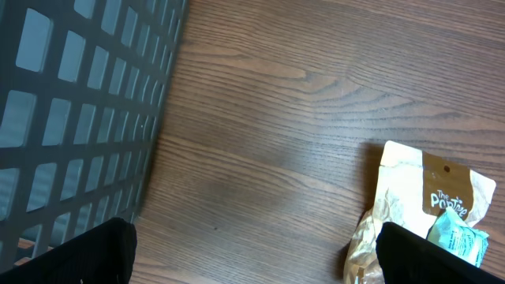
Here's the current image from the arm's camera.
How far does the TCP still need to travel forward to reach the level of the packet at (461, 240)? 4.0in
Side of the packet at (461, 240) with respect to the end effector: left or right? Right
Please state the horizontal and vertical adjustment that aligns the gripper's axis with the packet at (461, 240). 7.7in to the right / 4.4in down
